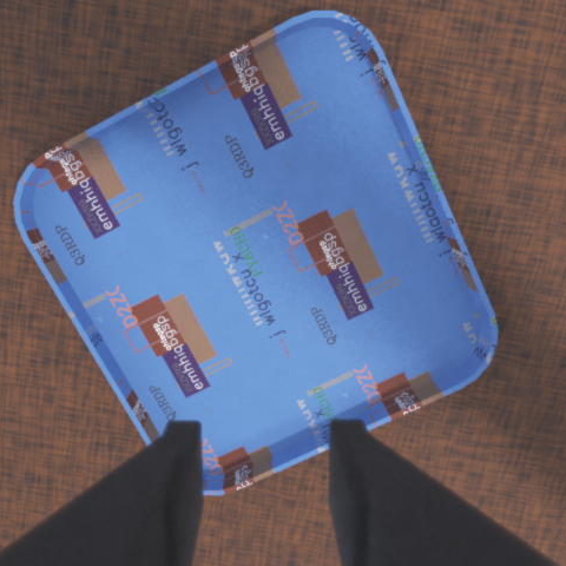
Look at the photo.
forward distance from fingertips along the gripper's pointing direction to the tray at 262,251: 19 cm.
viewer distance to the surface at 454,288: 28 cm.
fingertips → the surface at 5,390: 26 cm.
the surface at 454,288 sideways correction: 11 cm to the right.
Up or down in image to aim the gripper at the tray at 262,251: Up.
